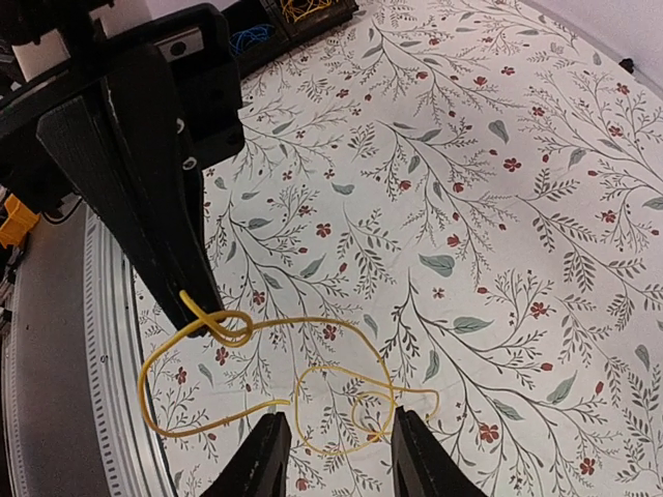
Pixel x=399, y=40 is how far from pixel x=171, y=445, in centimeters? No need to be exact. 60
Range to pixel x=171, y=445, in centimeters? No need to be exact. 32
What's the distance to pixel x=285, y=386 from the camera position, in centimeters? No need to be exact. 31
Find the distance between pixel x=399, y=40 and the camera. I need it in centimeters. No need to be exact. 44
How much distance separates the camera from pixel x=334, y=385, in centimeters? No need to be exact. 29
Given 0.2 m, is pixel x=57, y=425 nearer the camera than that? No.
